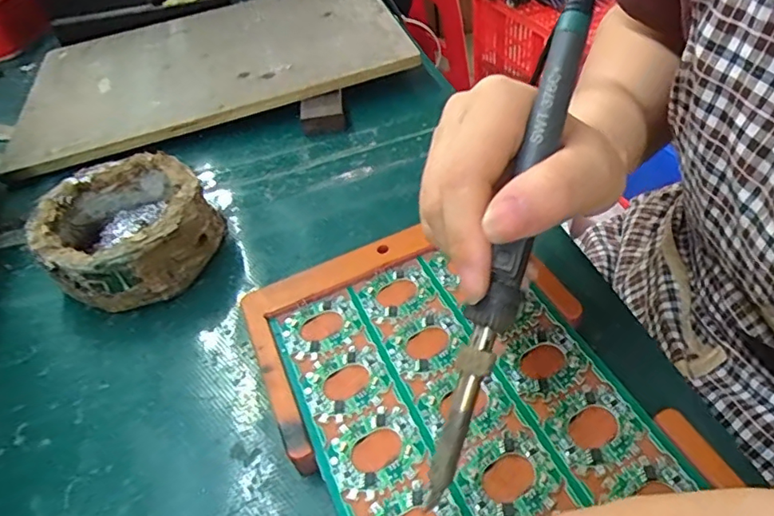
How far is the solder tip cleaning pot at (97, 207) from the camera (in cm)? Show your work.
Opposite edges: (52, 278), (200, 180)
Real size ~ 9.7 cm
Apparent size = sqrt((200 - 52)**2 + (278 - 180)**2) = 178 px
Focal length ~ 540 px
Depth = focal length * real size / apparent size = 540 * 9.7 / 178 = 29.4 cm
